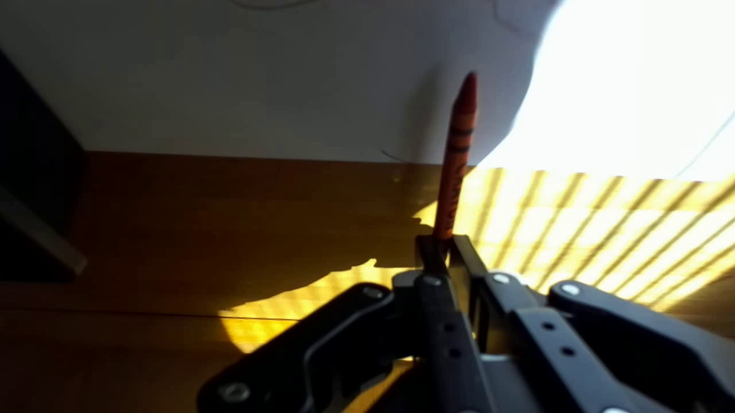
What depth would a depth sensor at the camera report for the red crayon at (454,172)?
1) 20 centimeters 2) 10 centimeters 3) 29 centimeters 4) 14 centimeters
4
Please determine how far apart the white paper at (258,86) and the red crayon at (454,172) are.
1) 3 centimeters 2) 7 centimeters 3) 2 centimeters 4) 4 centimeters
2
Tell me the distance from the viewpoint to pixel (608,86).
1) 13 centimeters 2) 22 centimeters 3) 38 centimeters
1
Along the viewing direction, how far away is the white paper at (258,86)?
1) 58 centimeters 2) 13 centimeters 3) 6 centimeters 4) 28 centimeters
2
pixel (247,322) or pixel (572,54) nearer to camera
1) pixel (572,54) 2) pixel (247,322)
1
In this picture, how far from the camera is pixel (681,51)?
1) 66 centimeters 2) 37 centimeters 3) 12 centimeters 4) 21 centimeters
3
How far is pixel (547,98) to pixel (267,19)?
1) 43 centimeters 2) 15 centimeters 3) 25 centimeters 4) 9 centimeters
4
